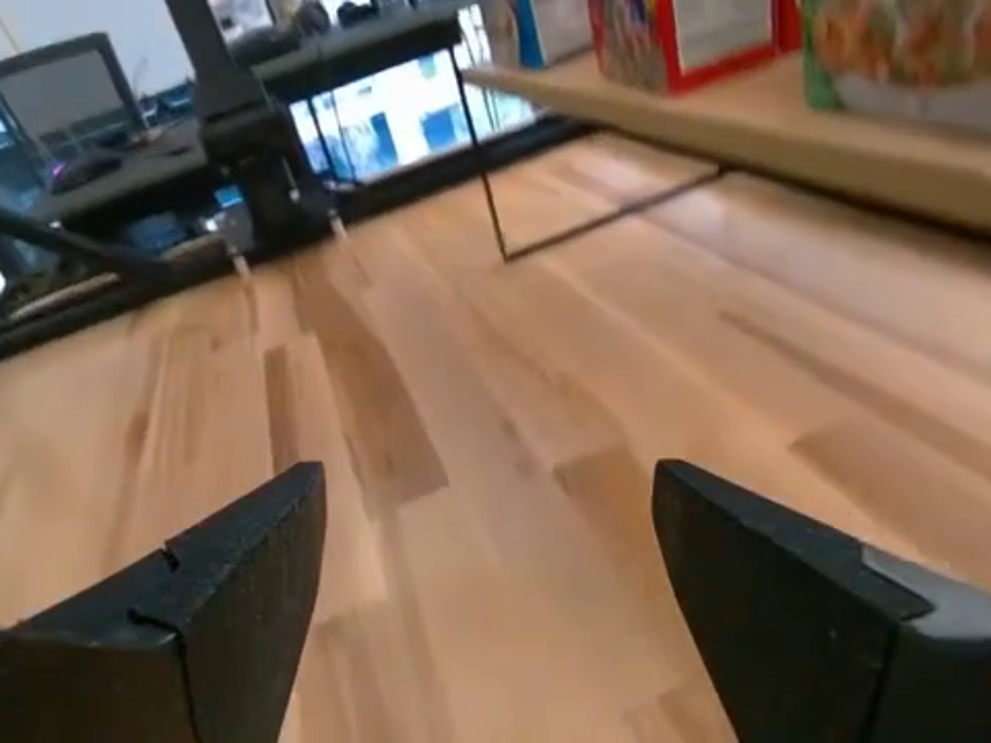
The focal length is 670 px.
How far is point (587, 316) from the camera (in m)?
0.425
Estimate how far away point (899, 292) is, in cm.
35.4
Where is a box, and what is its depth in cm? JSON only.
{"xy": [672, 42], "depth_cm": 23.7}
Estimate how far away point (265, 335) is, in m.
0.546
